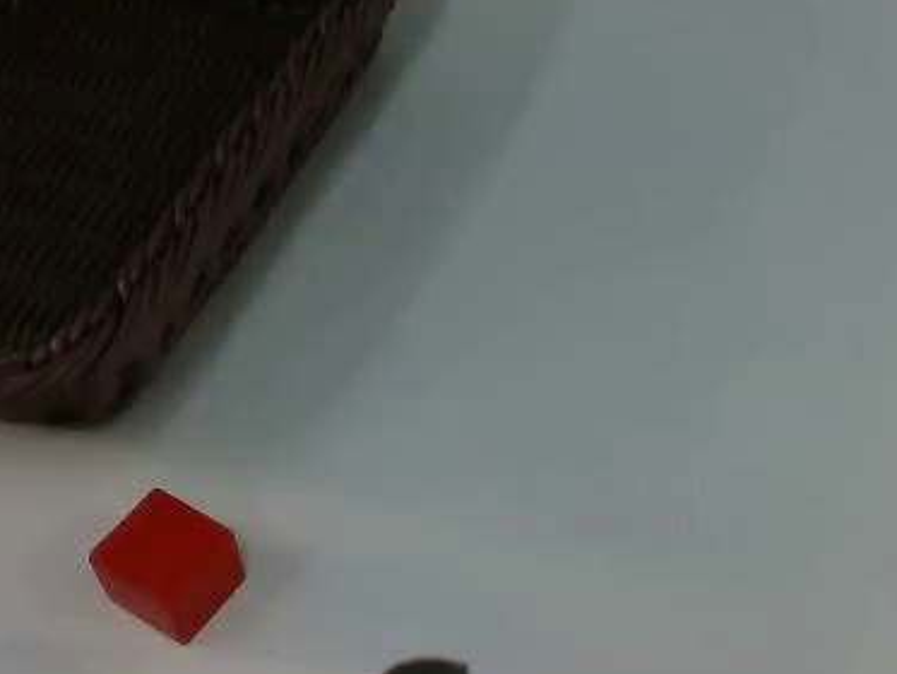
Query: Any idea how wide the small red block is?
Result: Best guess: 3.6 cm.
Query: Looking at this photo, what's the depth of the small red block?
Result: Somewhere near 41.4 cm.
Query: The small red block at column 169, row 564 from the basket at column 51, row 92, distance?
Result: Looks like 24.7 cm.
